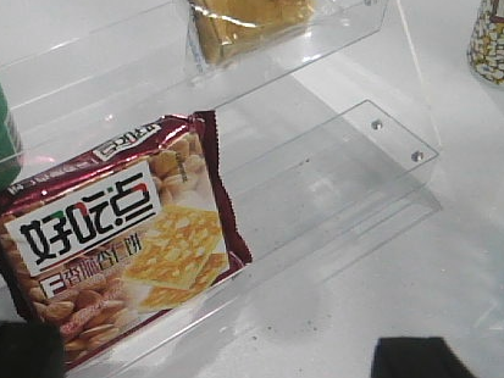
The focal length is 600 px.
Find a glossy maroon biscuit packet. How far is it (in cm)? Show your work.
Location: (110, 238)
Edges: (11, 291), (222, 186)
Apparent size = √((222 - 11)² + (291 - 186)²) = 236 px
Physical size ≈ 13.4 cm
Distance from the camera = focal length · physical size / apparent size = 600 · 13.4 / 236 = 34.1 cm
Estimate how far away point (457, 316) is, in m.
0.405
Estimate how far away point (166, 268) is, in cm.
36.4
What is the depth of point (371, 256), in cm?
43.6
